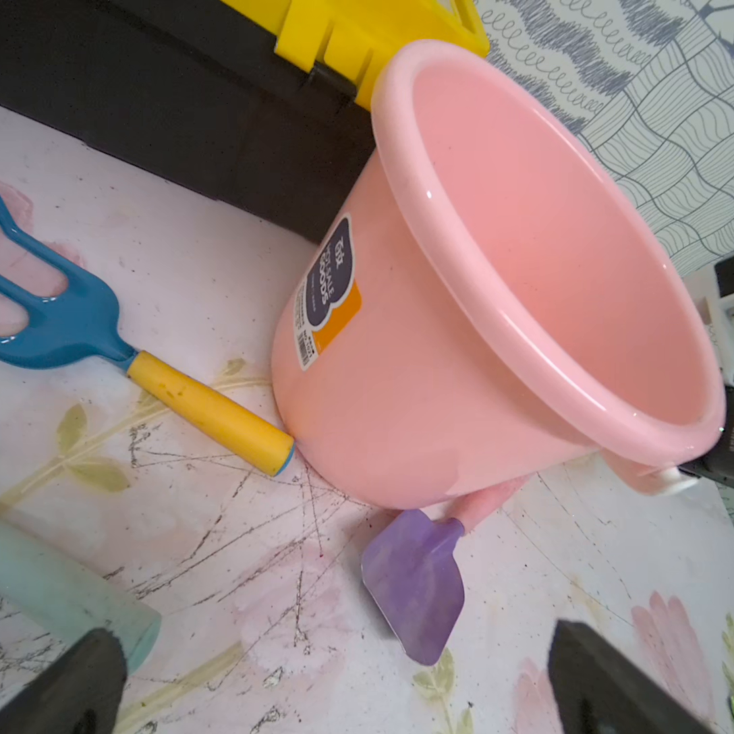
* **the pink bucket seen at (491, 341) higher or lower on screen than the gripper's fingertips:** higher
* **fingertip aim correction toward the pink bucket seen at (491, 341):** 0.05 meters to the right, 0.04 meters up
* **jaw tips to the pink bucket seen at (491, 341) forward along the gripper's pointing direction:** 0.08 meters
